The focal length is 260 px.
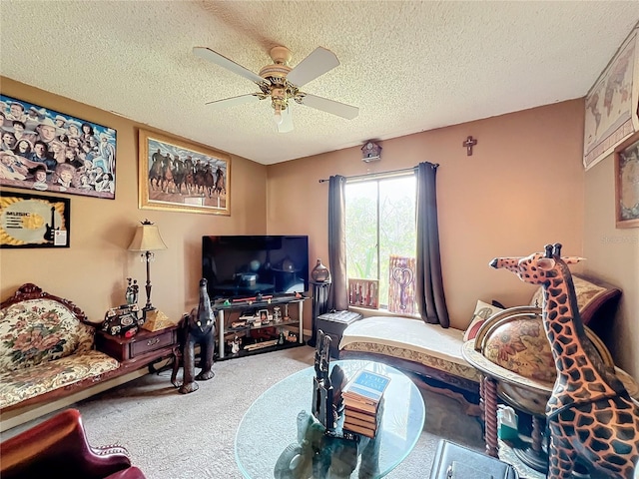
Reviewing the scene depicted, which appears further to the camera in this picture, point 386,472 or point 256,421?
point 256,421

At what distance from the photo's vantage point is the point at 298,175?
3.79 metres

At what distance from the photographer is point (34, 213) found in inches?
78.2

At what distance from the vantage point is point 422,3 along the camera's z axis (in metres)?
1.24

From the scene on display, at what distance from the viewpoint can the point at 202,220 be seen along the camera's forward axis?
127 inches

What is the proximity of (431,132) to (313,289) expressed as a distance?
2308 millimetres

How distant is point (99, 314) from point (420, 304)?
3094 millimetres

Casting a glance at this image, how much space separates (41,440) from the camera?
85 cm

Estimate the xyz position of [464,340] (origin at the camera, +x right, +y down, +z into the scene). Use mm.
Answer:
(1228, 857, 2207)

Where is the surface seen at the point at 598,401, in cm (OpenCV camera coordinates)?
(109, 63, 102)

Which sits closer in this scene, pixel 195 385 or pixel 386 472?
pixel 386 472

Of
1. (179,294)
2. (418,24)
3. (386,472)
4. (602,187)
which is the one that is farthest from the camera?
(179,294)

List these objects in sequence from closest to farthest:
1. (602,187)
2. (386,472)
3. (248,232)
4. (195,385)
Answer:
(386,472) → (602,187) → (195,385) → (248,232)

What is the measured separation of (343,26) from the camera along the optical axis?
1386 millimetres

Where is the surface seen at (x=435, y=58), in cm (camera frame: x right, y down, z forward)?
(73, -113, 163)

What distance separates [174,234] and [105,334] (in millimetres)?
1161

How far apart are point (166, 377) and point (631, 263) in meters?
3.66

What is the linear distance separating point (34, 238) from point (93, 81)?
1257mm

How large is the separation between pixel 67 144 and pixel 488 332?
11.2ft

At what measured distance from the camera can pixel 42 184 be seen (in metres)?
2.02

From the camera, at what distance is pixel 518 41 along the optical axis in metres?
1.48

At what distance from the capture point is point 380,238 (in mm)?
3234

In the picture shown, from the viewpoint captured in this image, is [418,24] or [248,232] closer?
[418,24]
